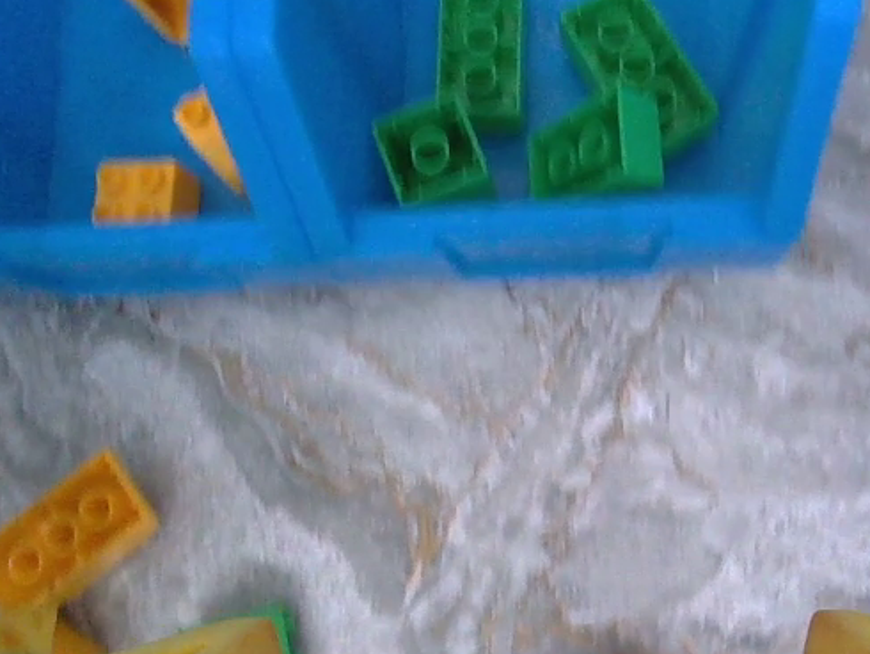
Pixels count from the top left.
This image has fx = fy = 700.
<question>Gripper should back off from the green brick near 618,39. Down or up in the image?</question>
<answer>down</answer>
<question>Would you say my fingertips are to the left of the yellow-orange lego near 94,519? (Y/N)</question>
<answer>N</answer>
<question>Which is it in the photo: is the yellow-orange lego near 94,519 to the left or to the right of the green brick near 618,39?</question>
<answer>left</answer>
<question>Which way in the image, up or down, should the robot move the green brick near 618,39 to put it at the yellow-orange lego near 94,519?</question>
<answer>down</answer>
